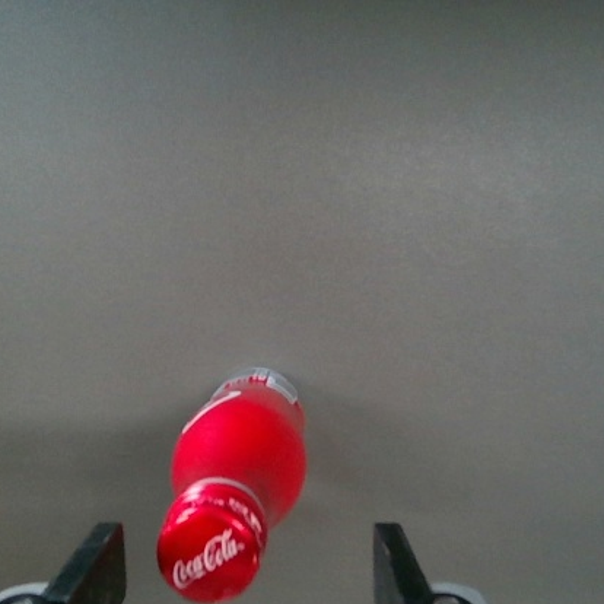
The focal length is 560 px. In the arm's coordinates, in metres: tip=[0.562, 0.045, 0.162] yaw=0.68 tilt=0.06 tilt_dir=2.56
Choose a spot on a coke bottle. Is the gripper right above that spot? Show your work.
Coke bottle: at (237, 473)
Spot straight below the gripper: (241, 544)
Offset right in the image ≈ -0.001 m
Offset up in the image ≈ 0.018 m
Image right, in the arm's axes = (cos(yaw), sin(yaw)) = (cos(0.68), sin(0.68)) = (0.778, 0.629)
Image up, in the arm's axes = (-sin(yaw), cos(yaw)) = (-0.629, 0.778)
Move = offset right × image right + offset up × image up = -0.001 × (0.778, 0.629) + 0.018 × (-0.629, 0.778) = (-0.012, 0.013) m
Goal = tip + move = (0.562, 0.045) + (-0.012, 0.013) = (0.550, 0.058) m
Length of the move = √((-0.012)² + 0.013²) = 0.018 m
Lined up (within 0.02 m)? 0.018 < 0.02, so yes
